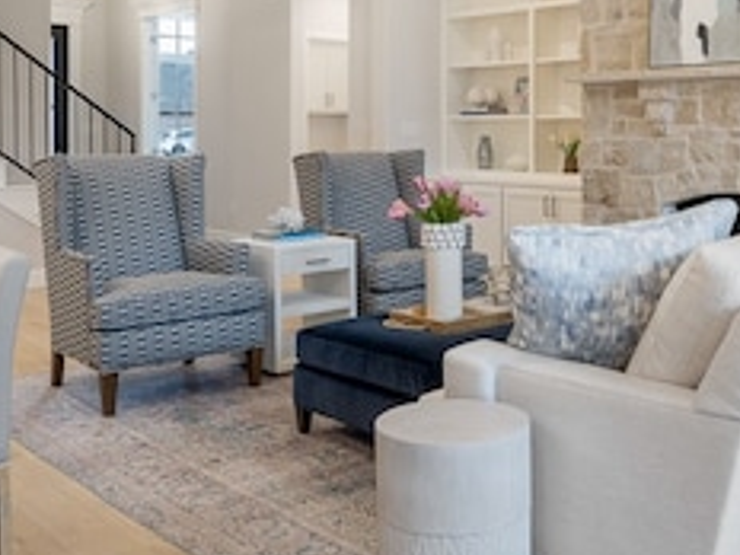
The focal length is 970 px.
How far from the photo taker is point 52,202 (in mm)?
4515

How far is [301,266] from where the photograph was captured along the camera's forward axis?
4.74 meters

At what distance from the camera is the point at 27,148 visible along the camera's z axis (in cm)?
823

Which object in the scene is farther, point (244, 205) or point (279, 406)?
point (244, 205)

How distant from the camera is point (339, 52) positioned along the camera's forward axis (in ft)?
28.0

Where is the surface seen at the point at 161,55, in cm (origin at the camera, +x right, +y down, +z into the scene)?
(-217, -239, 1043)

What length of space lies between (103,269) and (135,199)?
363 mm

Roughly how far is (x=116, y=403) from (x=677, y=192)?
2994mm

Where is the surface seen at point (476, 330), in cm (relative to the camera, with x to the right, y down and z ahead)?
(39, 17, 346)

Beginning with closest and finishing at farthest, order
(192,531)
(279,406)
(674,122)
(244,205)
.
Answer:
(192,531)
(279,406)
(674,122)
(244,205)

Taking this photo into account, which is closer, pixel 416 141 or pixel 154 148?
pixel 416 141

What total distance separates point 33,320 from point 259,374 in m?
2.33

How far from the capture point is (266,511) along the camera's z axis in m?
3.11

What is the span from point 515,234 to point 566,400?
41cm

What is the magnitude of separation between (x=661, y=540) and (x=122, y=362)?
2721 millimetres

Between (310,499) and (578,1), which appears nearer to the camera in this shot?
(310,499)

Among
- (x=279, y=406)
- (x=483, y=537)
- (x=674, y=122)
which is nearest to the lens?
(x=483, y=537)

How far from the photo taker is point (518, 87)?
702 centimetres

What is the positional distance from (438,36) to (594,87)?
2.05 meters

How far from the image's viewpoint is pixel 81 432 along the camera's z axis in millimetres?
4013

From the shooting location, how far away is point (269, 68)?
8741 mm

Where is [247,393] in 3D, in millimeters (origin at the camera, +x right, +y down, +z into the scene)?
(-507, 480, 4461)

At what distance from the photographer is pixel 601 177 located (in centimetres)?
560
